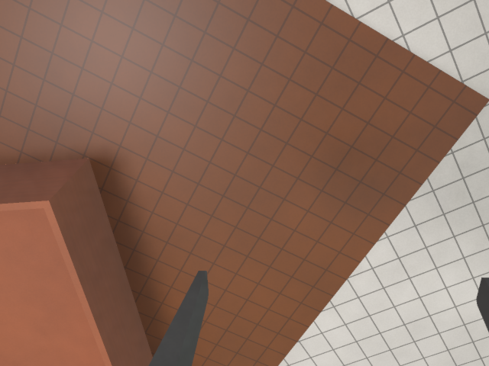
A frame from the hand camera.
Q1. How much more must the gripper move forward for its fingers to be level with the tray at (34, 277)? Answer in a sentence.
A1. The forward distance from the fingertips along the gripper's pointing direction to the tray is 3.1 inches.

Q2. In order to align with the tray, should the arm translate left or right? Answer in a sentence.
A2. To reach the tray, the hand has to go left.

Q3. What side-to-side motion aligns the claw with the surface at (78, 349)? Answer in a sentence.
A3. Taken left-right from the claw, the surface at (78, 349) is located 6.2 inches to the left.

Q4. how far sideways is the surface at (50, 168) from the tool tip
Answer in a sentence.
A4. Measured sideways from the fingers, the position of the surface at (50, 168) is 5.5 inches to the left.

